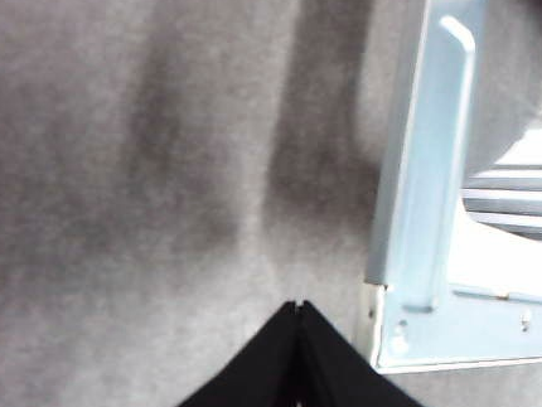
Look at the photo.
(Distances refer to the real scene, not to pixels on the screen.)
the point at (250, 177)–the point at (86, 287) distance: 0.055 m.
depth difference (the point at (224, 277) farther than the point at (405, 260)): 0.029 m.
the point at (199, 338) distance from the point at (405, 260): 0.061 m.
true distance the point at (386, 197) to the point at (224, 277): 0.054 m.
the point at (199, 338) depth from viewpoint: 0.157 m.
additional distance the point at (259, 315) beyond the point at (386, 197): 0.038 m.
